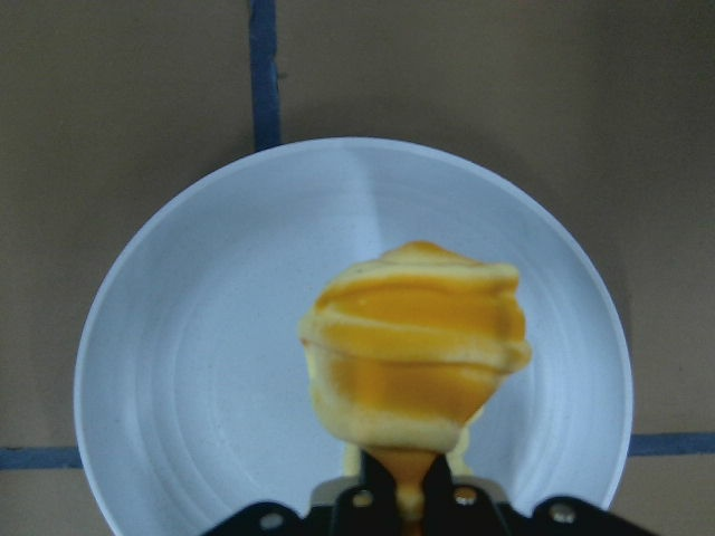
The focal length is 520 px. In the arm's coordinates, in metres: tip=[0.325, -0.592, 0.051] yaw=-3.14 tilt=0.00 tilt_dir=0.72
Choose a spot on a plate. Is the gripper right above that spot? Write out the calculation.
Plate: at (197, 423)
Where the gripper would land: (391, 400)
Error right in the picture ≈ -0.078 m
Error up in the picture ≈ -0.007 m
Picture right, in the arm's axes = (cos(yaw), sin(yaw)) = (cos(-3.14), sin(-3.14)) = (-1.000, -0.002)
Picture up, in the arm's axes = (-sin(yaw), cos(yaw)) = (0.002, -1.000)
Move = error right × picture right + error up × picture up = -0.078 × (-1.000, -0.002) + (-0.007) × (0.002, -1.000) = (0.078, 0.007) m
Target = tip + move = (0.325, -0.592) + (0.078, 0.007) = (0.403, -0.585) m
Distance to move = √(0.078² + 0.007²) = 0.078 m
Lined up (within 0.02 m)? 0.078 ≥ 0.02, so no
